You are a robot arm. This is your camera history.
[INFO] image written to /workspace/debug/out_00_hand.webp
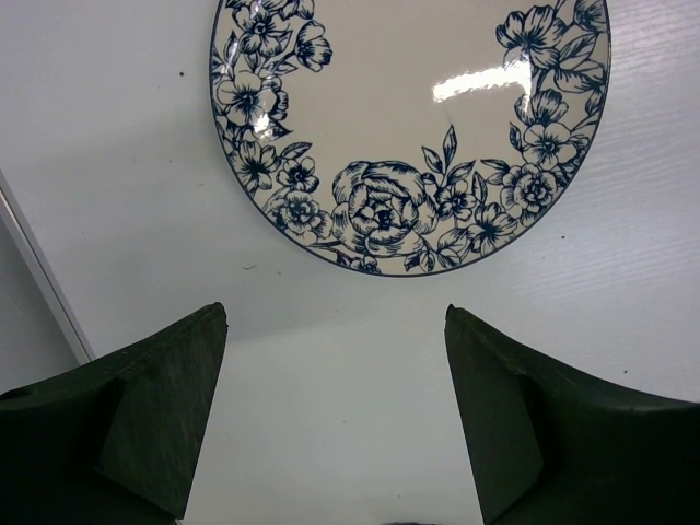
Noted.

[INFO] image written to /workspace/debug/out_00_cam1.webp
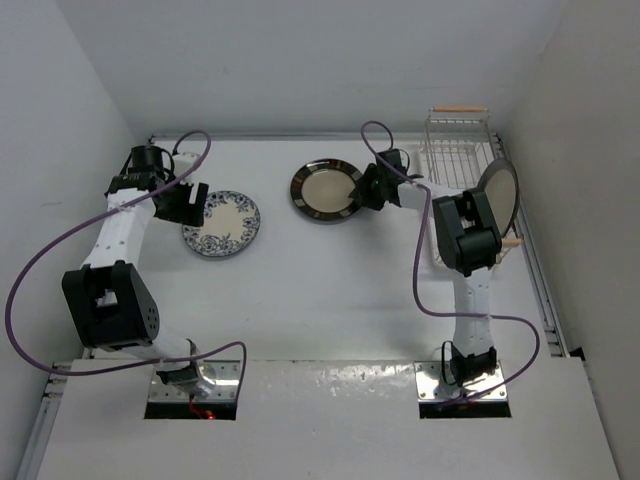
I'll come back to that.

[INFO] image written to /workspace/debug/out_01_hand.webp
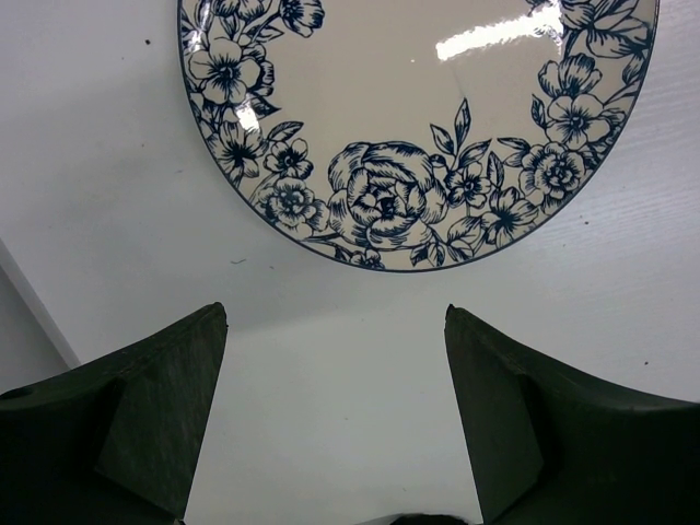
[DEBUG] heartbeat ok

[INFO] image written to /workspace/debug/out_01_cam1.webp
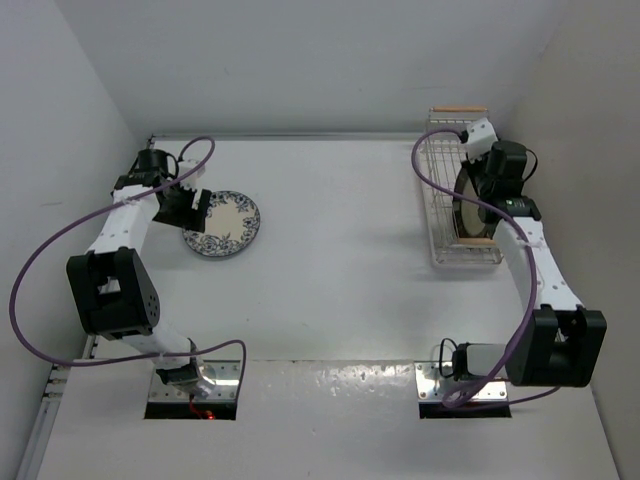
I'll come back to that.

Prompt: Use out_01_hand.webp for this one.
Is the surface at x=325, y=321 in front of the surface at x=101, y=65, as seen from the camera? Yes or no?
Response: No.

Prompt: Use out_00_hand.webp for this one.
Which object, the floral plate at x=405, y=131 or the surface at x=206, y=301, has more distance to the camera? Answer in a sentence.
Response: Depth comparison of the floral plate at x=405, y=131 and the surface at x=206, y=301: the farther is the surface at x=206, y=301.

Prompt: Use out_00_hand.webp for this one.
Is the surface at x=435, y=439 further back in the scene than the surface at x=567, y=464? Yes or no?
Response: Yes.

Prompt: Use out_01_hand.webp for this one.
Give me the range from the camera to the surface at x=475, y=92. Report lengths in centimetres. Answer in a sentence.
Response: Measured from the camera, the surface at x=475, y=92 is 22 cm away.

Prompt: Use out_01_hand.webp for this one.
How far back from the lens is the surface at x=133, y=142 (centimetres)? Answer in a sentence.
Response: The camera sees the surface at x=133, y=142 at a depth of 24 cm.

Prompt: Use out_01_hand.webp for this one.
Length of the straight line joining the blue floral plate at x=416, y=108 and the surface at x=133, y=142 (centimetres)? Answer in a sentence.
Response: Measured in 3D, the distance from the blue floral plate at x=416, y=108 to the surface at x=133, y=142 is 16 cm.

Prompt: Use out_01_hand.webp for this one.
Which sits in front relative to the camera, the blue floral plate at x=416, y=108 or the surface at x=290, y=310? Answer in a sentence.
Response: Measured from the camera, the closer of the blue floral plate at x=416, y=108 and the surface at x=290, y=310 is the blue floral plate at x=416, y=108.

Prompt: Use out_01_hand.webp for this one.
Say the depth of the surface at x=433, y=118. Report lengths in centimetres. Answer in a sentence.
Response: Looking through the camera, the surface at x=433, y=118 is about 22 cm away.

